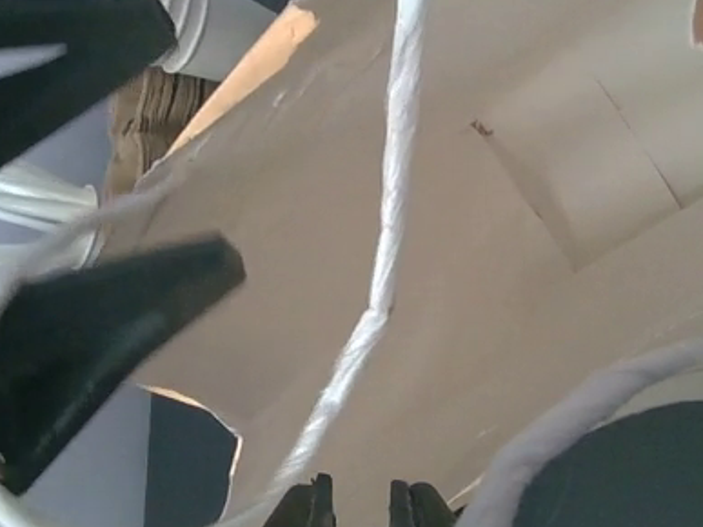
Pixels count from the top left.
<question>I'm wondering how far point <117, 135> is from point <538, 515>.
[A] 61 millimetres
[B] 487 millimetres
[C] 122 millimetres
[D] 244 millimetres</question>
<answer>B</answer>
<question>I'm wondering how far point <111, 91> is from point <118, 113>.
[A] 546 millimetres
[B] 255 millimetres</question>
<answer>A</answer>
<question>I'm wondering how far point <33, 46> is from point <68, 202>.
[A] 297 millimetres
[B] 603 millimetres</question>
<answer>B</answer>
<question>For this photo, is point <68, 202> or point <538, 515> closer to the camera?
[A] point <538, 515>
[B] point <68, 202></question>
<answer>A</answer>
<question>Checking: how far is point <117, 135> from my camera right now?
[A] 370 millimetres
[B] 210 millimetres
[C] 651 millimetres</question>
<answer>C</answer>
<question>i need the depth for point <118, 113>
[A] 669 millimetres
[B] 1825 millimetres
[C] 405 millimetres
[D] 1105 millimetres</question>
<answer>A</answer>
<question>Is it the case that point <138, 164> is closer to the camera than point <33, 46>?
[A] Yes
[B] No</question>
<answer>B</answer>
